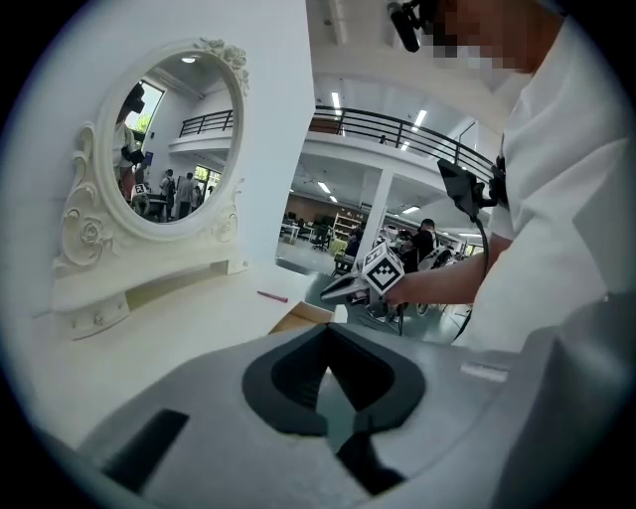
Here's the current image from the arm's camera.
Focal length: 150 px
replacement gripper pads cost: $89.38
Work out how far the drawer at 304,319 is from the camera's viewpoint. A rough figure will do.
Approximately 66 centimetres
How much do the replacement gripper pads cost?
$89.38
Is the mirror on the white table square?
No, the mirror is oval.
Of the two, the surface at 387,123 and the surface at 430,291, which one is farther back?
The surface at 387,123
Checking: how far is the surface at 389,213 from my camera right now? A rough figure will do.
Approximately 468 centimetres
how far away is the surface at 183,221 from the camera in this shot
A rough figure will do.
Approximately 44 centimetres
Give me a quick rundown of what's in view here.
A fisheye view over a gripper shows a white dressing table with an ornate oval mirror on the left. On the right, a person in a white top is holding a device with a black and white marker cube on it. Behind them is a large indoor space with people, ceiling lights and an upper level with a dark railing.
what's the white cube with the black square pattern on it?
It's a marker cube, fixed to the device the person is holding.
